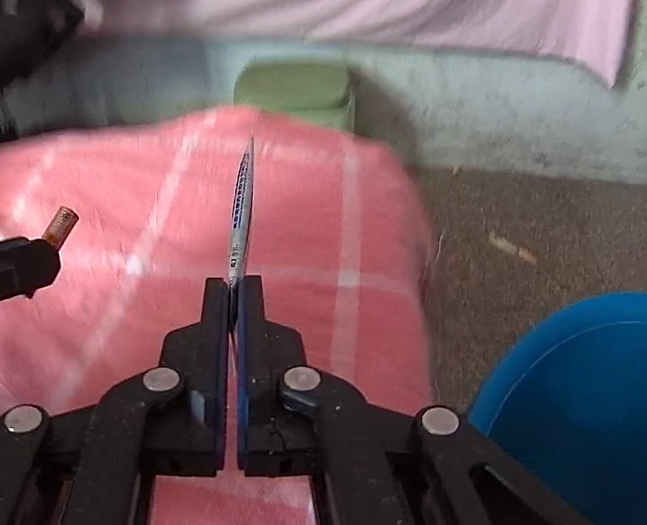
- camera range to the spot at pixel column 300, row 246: 21.3 cm
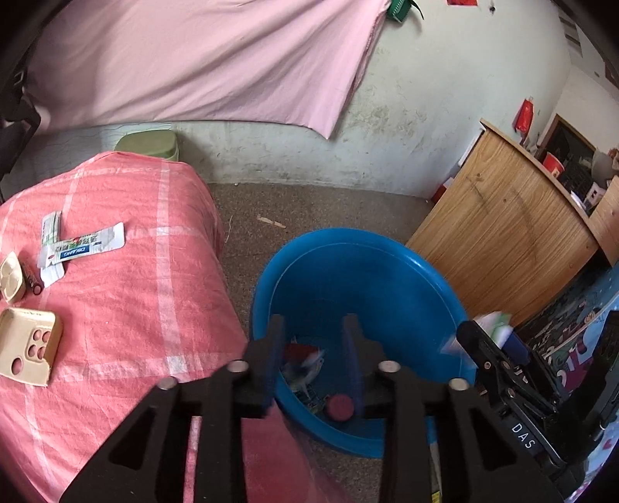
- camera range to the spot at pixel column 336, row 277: 33.0 cm
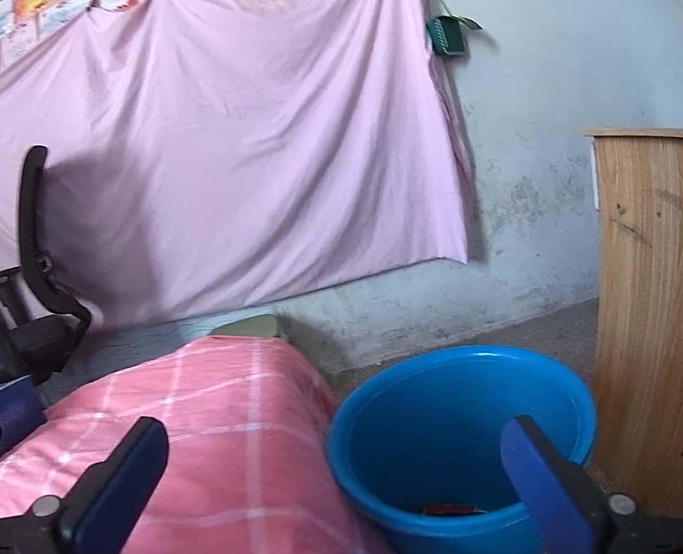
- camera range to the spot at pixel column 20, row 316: 103.5 cm
